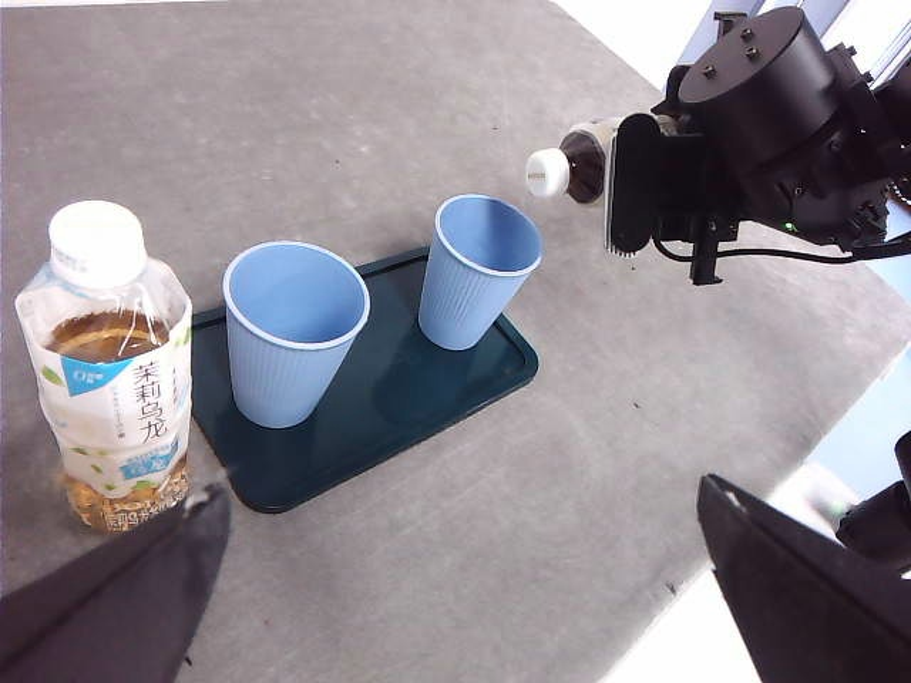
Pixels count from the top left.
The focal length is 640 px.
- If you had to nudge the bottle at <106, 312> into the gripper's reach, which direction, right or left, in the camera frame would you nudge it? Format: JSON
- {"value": "right"}
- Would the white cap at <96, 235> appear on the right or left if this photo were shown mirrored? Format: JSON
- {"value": "right"}
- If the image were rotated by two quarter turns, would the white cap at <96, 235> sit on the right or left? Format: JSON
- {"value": "right"}
